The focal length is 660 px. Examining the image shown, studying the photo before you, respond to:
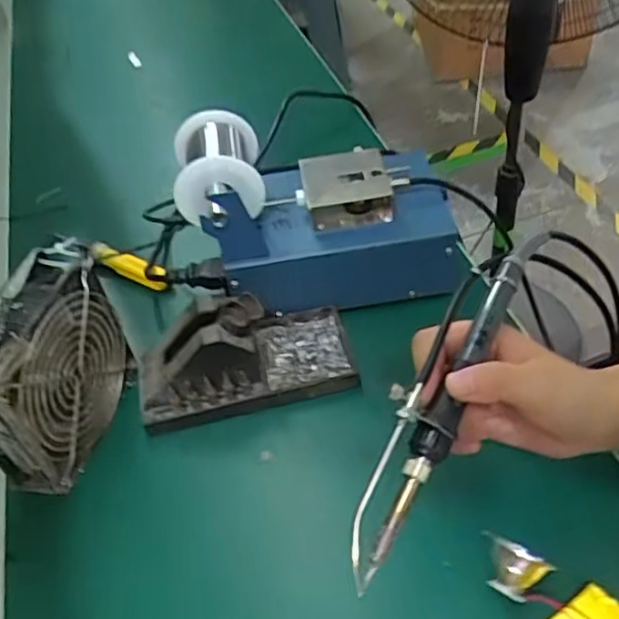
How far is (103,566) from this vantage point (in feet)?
1.424

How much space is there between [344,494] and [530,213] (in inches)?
51.11

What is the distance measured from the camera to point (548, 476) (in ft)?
1.373

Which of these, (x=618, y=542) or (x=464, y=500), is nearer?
(x=618, y=542)

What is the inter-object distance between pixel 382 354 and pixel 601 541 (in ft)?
0.702

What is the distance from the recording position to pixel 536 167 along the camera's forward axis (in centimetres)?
161.6

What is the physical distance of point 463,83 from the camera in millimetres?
1842

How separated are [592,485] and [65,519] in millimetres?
344

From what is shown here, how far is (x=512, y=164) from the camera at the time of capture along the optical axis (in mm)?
1034

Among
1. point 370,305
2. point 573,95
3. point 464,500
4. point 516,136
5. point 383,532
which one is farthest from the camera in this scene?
point 573,95

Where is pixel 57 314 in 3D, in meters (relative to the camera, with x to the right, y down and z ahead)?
(-0.160, 0.003, 0.418)

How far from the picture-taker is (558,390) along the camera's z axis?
33.4 centimetres

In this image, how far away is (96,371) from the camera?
463 mm

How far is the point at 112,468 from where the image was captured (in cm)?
47.0

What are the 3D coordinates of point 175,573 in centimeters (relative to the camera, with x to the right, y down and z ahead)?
(-8.9, 17.6, 43.9)

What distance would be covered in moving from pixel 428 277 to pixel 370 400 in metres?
0.110

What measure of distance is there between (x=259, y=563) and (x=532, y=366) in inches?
8.93

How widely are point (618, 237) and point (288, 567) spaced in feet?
4.349

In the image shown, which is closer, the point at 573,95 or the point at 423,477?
the point at 423,477

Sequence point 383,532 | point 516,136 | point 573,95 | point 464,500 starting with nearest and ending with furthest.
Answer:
point 383,532, point 464,500, point 516,136, point 573,95

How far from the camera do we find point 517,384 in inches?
12.65

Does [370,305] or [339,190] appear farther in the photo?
[370,305]

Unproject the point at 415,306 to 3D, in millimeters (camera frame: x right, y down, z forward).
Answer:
(86, -3, 535)
